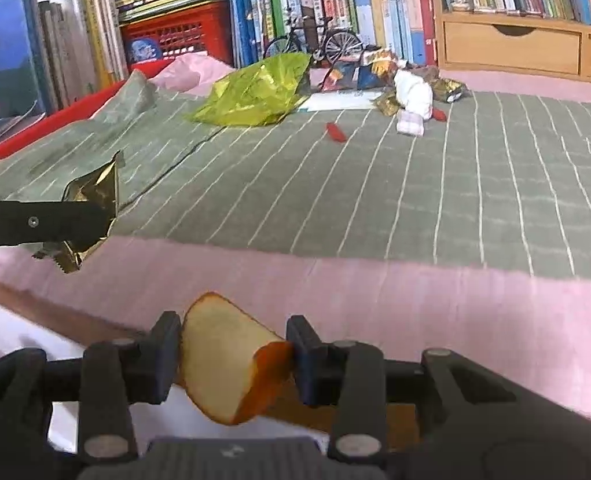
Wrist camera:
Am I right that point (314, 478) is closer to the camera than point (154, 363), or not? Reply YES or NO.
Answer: YES
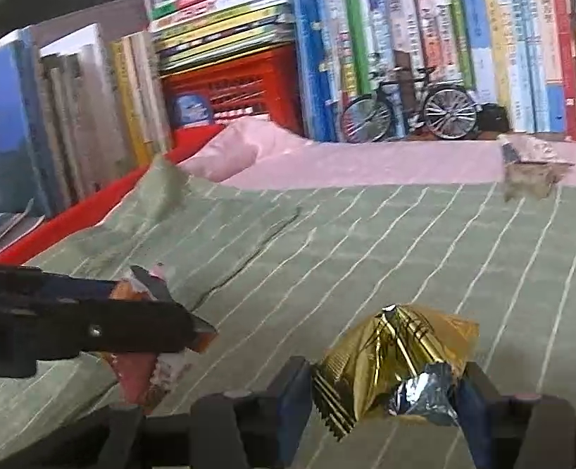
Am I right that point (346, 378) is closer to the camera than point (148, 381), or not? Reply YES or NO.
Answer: YES
